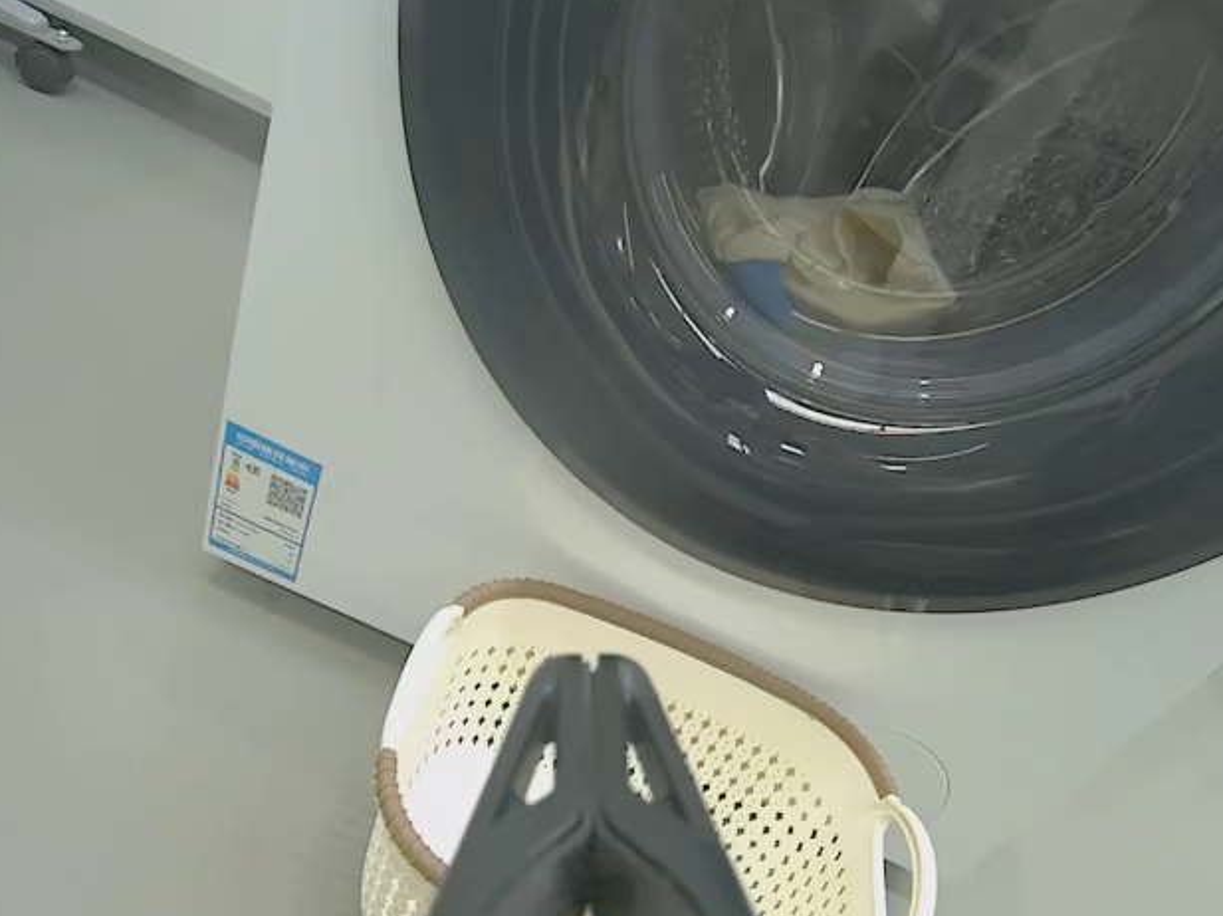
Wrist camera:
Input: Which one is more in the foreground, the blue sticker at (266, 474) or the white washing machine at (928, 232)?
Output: the white washing machine
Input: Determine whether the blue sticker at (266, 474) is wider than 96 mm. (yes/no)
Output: no
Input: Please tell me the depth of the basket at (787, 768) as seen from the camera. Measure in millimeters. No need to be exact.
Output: 597 mm
